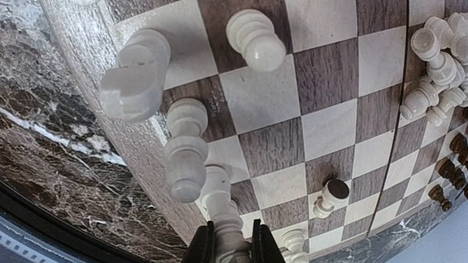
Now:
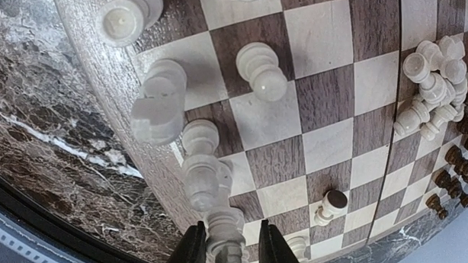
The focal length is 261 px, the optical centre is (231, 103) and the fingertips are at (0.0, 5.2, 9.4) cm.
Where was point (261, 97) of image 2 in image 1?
[255, 68]
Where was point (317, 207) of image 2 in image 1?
[316, 198]
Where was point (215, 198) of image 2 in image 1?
[201, 187]
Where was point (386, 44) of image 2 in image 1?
[393, 17]
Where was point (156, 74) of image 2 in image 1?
[134, 43]
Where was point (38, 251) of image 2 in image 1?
[26, 245]
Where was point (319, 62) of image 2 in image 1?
[320, 34]
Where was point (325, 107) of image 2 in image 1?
[326, 86]
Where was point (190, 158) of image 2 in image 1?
[174, 140]
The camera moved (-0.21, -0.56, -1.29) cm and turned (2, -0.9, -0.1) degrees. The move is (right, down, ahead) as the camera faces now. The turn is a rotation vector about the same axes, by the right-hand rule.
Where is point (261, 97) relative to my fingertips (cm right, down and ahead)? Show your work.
In image 1: (255, 68)
Lens distortion: small
Without the rotation = (255, 68) rotated by (-2, 0.9, 0.1) degrees = (259, 77)
Parallax in y = 77 - 97 = -20 px
Pixels from centre = 77 - 103 = -26 px
Depth = (focal length * move down - pixels from centre * move ahead) / parallax = (261 * (-0.56) - (-26) * (-1.29)) / (-20) = (-146.16 - 33.54) / (-20) = -179.7 / (-20) = 9.0 cm
Right of the camera = (x - centre x) * depth / focal length = (261 - 231) * 9.0 / 261 = 1.0 cm
Down from the camera = (y - centre y) * depth / focal length = (97 - 103) * 9.0 / 261 = -0.2 cm
From the fingertips = (right, down, depth) - fingertips = (1.0, -0.2, 9.0) - (0.0, 5.2, 9.4) = (1.0, -5.4, -0.4) cm
Would the fingertips close on that exact spot? no
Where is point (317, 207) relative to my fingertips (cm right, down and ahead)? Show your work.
In image 1: (316, 198)
Lens distortion: too large to triangulate
Depth by eye ≈ 16.1 cm
Right of the camera ≈ 5.8 cm
Down from the camera ≈ 7.0 cm
From the fingertips = (right, down, depth) - fingertips = (5.8, 7.0, 16.1) - (0.0, 5.2, 9.4) = (5.8, 1.8, 6.7) cm
Would the fingertips close on that exact spot? no
